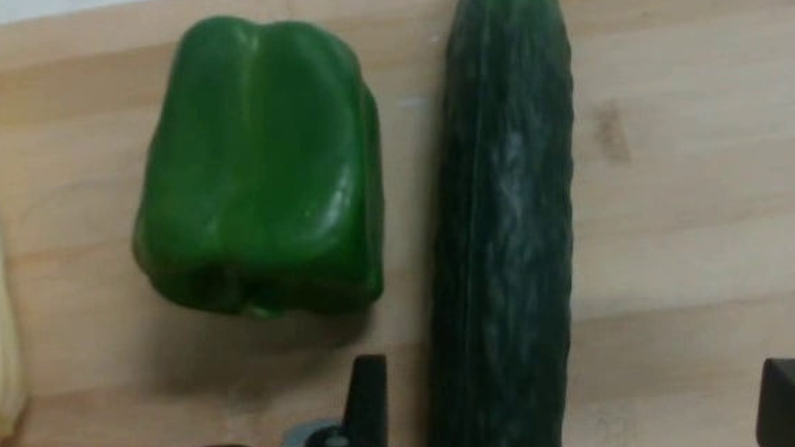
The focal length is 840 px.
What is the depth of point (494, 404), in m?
0.219
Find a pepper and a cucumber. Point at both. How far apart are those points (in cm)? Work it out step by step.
Pepper: at (260, 168), depth ≈ 21.0 cm
Cucumber: at (505, 231), depth ≈ 23.0 cm
Offset across the image ≈ 6.5 cm
Depth offset = 23.0 − 21.0 = 2.0 cm
Distance = √(offset across the image² + depth offset²) = √(6.5² + 2.0²) = 6.8 cm
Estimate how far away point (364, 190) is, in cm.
21.5
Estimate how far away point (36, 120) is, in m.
0.287
